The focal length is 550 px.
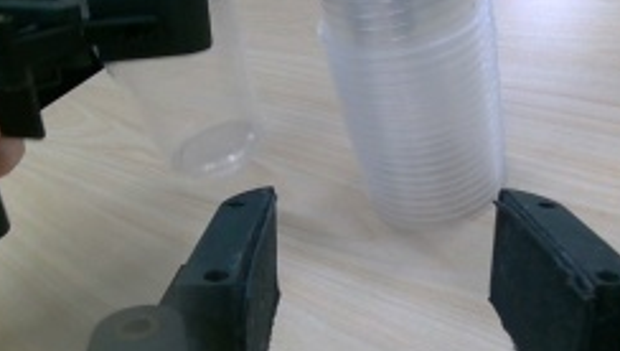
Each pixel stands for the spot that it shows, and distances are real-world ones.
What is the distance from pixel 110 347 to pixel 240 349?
17 millimetres

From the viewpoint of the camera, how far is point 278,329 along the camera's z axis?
9.25 inches

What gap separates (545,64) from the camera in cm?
32.8

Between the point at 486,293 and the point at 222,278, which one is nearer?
the point at 222,278

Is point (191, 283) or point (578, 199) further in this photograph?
point (578, 199)

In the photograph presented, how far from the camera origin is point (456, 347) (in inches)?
7.99

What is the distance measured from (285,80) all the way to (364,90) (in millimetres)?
197

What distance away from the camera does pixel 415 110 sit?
0.216 m

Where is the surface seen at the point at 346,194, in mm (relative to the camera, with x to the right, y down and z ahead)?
(20, 10, 290)

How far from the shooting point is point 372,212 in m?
0.274

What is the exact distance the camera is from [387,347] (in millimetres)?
212

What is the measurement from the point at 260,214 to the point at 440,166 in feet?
0.507

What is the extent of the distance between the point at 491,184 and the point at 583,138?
0.062m

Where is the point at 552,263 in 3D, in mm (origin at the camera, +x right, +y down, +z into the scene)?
(35, 13, 77)

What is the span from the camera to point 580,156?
0.260 m

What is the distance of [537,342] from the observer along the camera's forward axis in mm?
83

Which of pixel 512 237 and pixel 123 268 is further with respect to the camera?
pixel 123 268

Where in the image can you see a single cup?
(196, 105)
